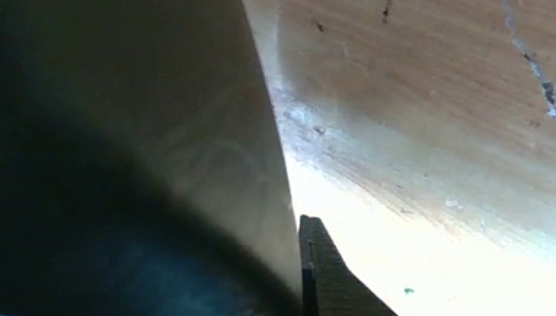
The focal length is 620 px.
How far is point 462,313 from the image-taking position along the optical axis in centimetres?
16.7

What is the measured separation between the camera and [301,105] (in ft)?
0.509

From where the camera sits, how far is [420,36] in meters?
0.121

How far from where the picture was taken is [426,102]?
0.130m

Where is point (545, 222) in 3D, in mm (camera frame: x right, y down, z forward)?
(57, 14, 130)

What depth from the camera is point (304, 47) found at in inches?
5.61

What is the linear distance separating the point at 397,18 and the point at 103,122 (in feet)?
0.283

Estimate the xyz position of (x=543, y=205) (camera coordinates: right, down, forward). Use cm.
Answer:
(5.6, 1.0, 12.7)

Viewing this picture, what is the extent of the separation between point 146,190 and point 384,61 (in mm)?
88

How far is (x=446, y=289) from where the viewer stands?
0.164m

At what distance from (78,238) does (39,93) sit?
0.53 inches

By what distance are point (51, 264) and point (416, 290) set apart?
138 mm

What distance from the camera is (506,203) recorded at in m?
0.133

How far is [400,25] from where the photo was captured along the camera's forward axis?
0.401 feet

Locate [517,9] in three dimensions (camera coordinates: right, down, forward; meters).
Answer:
(0.041, -0.026, 0.105)

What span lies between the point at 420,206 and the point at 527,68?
5.0 centimetres

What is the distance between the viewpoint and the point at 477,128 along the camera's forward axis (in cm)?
12.6
